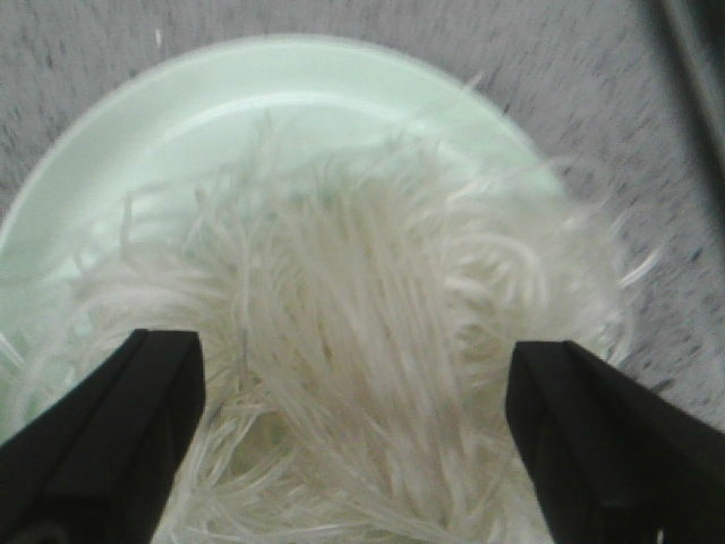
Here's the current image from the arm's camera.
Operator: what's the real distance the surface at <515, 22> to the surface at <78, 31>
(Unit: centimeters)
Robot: About 15.8 cm.
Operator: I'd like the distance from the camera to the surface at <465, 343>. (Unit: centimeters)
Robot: I'd say 17.1 cm.
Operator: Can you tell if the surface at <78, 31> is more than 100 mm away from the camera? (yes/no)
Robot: Yes.
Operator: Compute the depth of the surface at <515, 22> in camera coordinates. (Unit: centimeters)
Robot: That's 21.6 cm.
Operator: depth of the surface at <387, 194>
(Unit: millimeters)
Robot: Its depth is about 185 mm.
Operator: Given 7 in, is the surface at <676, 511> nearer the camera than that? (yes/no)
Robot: Yes.
